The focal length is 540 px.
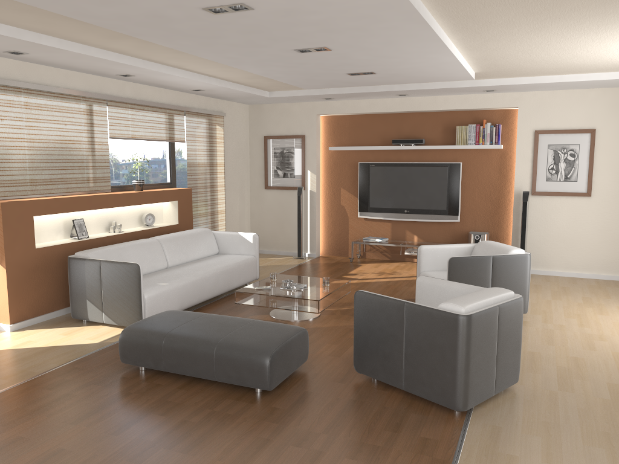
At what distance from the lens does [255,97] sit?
7964 mm

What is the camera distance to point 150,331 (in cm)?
394

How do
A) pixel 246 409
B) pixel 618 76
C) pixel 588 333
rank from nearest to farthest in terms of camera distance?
pixel 246 409, pixel 588 333, pixel 618 76

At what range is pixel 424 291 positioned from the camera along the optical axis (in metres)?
4.24

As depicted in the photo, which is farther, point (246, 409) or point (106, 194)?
point (106, 194)

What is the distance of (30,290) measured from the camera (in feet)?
17.0

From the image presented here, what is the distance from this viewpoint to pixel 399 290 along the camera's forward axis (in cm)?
658

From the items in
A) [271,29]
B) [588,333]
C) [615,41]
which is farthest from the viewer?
[588,333]

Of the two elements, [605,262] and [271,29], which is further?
[605,262]

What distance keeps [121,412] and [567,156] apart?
6383mm

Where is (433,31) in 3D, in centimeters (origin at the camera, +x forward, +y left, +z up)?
(392, -90, 147)

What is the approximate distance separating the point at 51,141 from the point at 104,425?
10.8 ft

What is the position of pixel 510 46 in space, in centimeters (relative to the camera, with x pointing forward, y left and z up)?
(482, -181, 167)

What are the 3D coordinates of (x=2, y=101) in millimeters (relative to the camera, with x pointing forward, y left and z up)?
(4889, 2798, 1194)

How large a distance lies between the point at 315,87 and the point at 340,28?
306cm

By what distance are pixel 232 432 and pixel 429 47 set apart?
132 inches

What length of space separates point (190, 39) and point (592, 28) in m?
3.13

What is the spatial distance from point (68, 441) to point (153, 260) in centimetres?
299

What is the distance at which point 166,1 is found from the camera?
318cm

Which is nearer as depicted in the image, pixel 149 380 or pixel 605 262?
pixel 149 380

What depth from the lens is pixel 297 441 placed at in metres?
3.02

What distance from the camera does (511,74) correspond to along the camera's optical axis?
251 inches

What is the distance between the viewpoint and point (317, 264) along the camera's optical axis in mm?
8242
